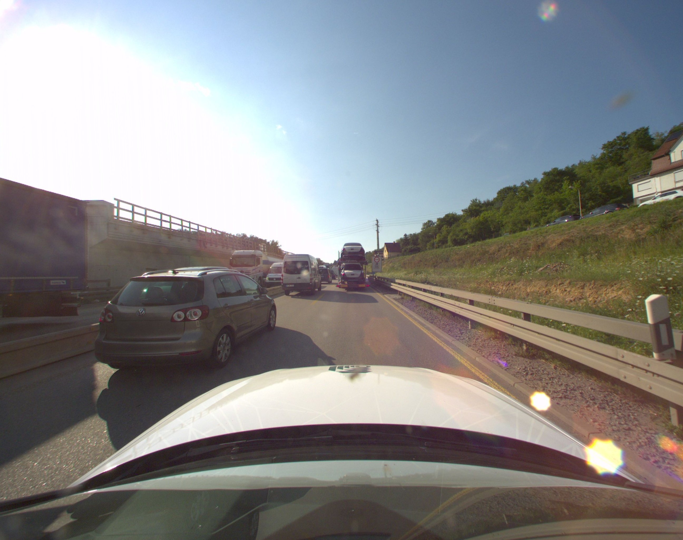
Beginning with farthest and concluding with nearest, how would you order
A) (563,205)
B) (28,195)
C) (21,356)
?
(563,205), (28,195), (21,356)

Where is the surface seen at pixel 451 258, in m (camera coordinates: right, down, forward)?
(19.11, -1.89, 46.57)

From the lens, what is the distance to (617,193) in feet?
179

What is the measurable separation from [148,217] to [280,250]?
37086 millimetres

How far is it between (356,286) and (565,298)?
12.2 m

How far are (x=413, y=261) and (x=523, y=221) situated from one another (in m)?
28.0

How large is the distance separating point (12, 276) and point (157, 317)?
24.1ft

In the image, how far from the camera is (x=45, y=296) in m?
7.46

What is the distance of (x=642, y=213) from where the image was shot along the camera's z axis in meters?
23.1

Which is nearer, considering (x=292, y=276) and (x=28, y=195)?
(x=28, y=195)

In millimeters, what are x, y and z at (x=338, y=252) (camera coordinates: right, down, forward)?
(-722, -1436, 23380)

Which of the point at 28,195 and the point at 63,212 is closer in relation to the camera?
the point at 28,195

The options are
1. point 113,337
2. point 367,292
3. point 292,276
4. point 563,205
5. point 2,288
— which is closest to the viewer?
point 113,337

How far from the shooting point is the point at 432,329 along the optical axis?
21.0 ft

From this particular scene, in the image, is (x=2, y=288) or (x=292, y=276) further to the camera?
(x=292, y=276)

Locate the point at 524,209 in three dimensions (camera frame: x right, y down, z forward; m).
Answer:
(46.42, -15.20, 66.43)

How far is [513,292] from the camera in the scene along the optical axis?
1308cm

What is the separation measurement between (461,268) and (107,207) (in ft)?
134

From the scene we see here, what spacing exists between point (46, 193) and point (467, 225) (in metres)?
77.5

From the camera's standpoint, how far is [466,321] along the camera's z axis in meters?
6.90

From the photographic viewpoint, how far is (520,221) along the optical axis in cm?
6240

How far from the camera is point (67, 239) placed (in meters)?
8.03

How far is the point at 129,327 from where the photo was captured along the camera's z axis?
301 centimetres
